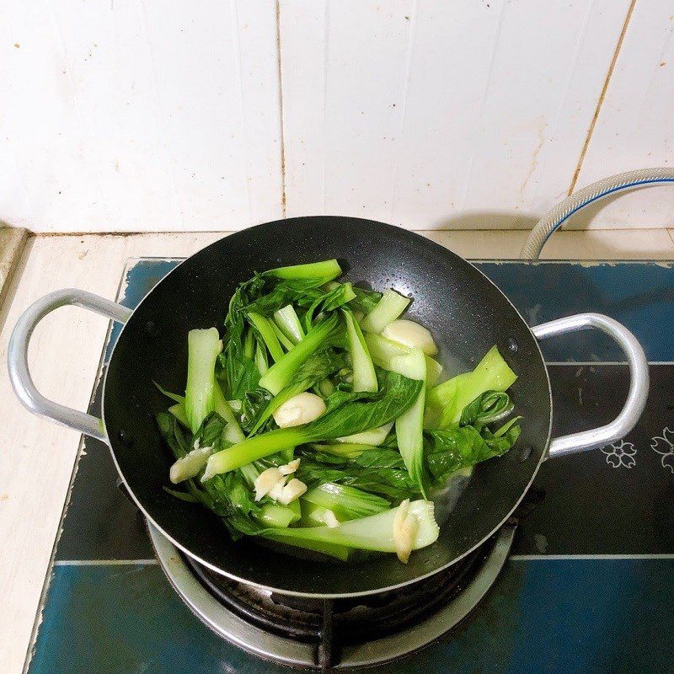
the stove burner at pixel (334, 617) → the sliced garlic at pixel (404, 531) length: 75 millimetres.
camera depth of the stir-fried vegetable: 652 millimetres.
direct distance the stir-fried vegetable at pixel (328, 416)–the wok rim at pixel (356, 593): 149 millimetres.
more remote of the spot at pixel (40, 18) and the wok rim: The spot at pixel (40, 18).
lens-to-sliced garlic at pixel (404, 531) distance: 591 millimetres.
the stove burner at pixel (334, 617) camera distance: 593 millimetres.
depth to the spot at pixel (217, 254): 710 millimetres.
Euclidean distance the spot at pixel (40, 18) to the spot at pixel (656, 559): 636 millimetres.
